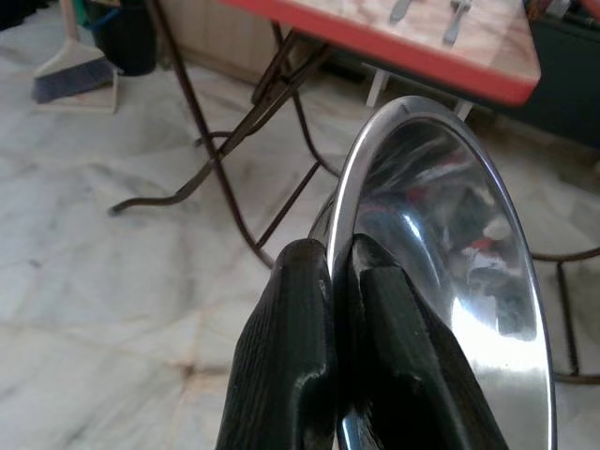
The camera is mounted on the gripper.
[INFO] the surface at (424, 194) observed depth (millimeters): 176
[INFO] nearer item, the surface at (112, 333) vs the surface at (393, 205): surface at (393, 205)
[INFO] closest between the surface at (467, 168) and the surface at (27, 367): surface at (467, 168)
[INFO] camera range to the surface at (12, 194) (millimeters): 1040
